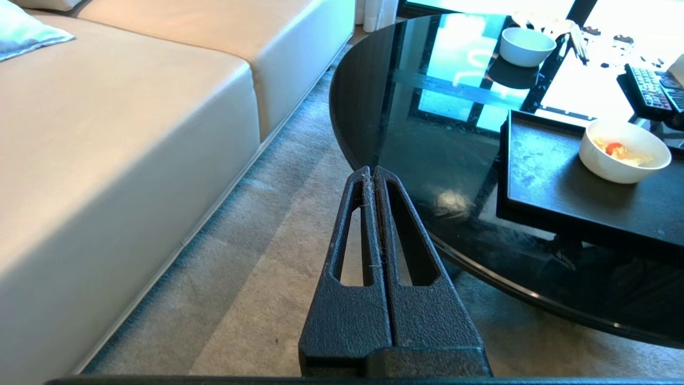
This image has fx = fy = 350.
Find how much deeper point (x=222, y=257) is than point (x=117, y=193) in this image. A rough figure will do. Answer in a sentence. From the camera, point (x=222, y=257) is more distant than point (x=117, y=193) by 0.40 meters.
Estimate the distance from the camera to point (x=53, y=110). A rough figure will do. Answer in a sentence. From where the picture was taken, point (x=53, y=110) is about 0.62 meters away.
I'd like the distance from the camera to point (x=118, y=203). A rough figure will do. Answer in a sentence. Relative to the camera, point (x=118, y=203) sits at a depth of 0.55 meters.
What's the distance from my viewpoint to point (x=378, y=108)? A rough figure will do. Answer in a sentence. The photo places point (x=378, y=108) at a depth of 0.67 meters.
